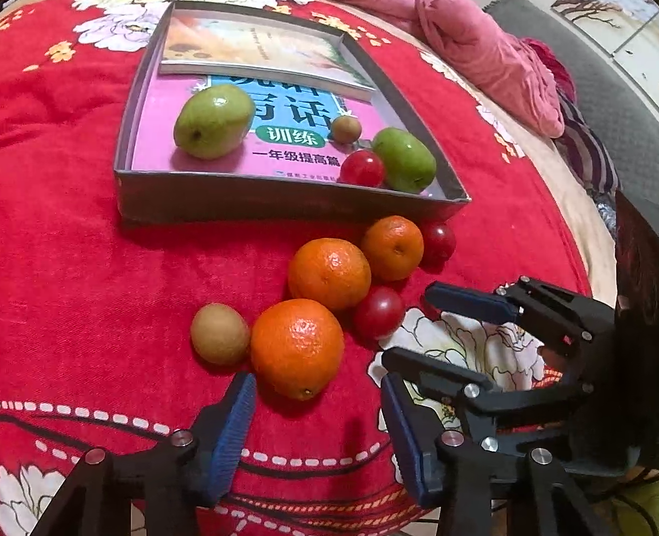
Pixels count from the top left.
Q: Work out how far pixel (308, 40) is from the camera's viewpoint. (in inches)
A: 11.8 in
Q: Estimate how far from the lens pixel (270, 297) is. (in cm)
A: 14.8 cm
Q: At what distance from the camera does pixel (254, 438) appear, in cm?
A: 11.5 cm
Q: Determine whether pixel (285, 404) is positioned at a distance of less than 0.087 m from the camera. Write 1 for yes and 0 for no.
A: 0
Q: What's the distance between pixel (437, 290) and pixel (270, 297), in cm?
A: 10.3 cm
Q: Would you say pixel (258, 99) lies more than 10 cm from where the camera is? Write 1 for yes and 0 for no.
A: 1
